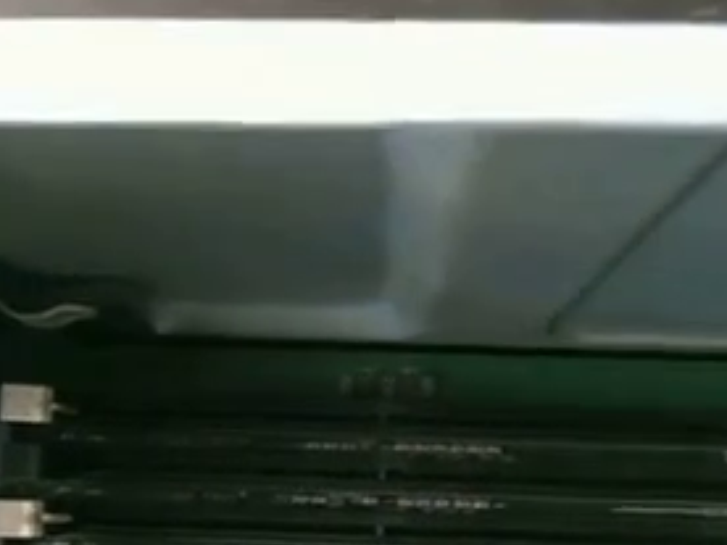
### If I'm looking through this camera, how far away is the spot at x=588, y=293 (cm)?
15.3 cm.

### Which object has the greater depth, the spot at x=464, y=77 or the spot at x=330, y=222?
The spot at x=330, y=222.

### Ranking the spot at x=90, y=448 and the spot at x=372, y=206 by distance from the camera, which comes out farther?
The spot at x=90, y=448.

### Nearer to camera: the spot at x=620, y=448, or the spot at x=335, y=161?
The spot at x=335, y=161.

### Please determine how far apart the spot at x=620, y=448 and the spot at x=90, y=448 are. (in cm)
9.9 cm.

